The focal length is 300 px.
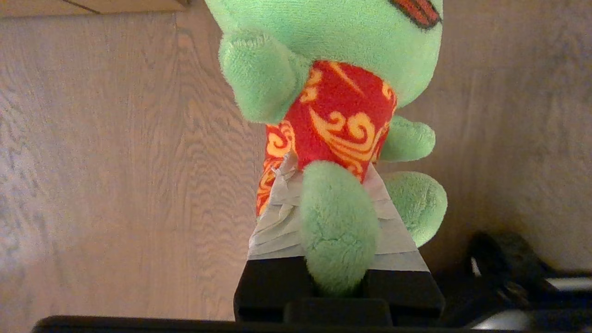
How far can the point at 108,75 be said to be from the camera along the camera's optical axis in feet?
1.842

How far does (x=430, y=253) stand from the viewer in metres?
0.627

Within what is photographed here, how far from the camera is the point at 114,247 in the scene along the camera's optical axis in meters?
0.665

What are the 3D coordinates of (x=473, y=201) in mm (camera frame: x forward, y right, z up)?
(599, 356, -61)

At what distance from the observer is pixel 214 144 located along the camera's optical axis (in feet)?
1.933

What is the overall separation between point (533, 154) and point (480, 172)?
0.341ft

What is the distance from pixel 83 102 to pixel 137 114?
0.108 metres

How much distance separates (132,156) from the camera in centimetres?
60.2

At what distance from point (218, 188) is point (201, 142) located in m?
0.098

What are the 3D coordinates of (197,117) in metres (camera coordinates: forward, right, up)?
(0.577, -0.191, 0.104)

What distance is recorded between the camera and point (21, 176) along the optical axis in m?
0.622

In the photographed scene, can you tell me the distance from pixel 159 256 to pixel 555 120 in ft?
2.788

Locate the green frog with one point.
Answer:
(333, 107)

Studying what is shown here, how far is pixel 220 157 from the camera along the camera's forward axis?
1.953ft

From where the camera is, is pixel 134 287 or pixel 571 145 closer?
pixel 571 145

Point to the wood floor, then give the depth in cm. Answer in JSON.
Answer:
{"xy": [115, 162], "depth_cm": 60.6}

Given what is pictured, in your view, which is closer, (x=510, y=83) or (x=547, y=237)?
(x=510, y=83)

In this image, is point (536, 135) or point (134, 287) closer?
point (536, 135)

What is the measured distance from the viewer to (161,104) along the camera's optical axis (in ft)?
1.877
